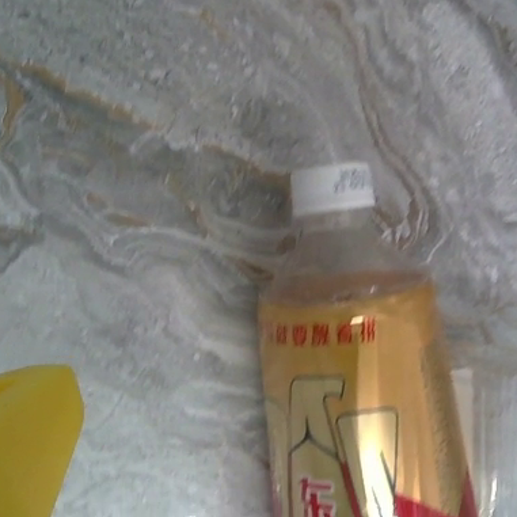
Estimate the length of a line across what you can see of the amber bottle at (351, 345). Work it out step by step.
Real size ≈ 6.4 cm
Edges: (259, 353), (443, 338)
Size in pixels = √((443 - 259)² + (353 - 338)²) = 185 px
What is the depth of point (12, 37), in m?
0.174
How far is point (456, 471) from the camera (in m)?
0.183
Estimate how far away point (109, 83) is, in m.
0.190
